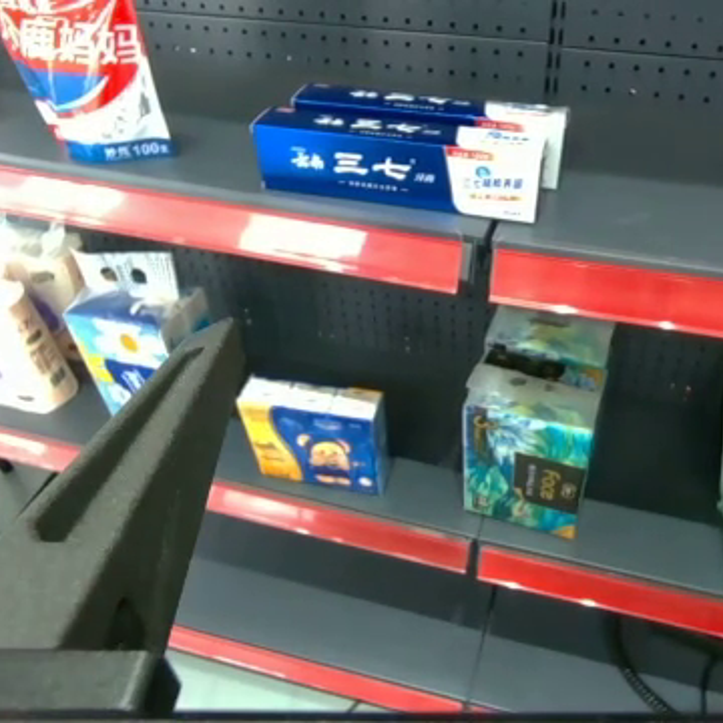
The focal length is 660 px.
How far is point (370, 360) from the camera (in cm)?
98.2
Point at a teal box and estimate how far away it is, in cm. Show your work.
Position in the image: (527, 414)
Opposite edges: (464, 437), (588, 465)
Apparent size = √((588 − 464)² + (465 − 437)²) = 127 px
True size ≈ 12.9 cm
Depth = focal length × true size / apparent size = 660 × 12.9 / 127 = 67.0 cm
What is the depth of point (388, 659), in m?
1.013
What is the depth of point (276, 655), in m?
1.015
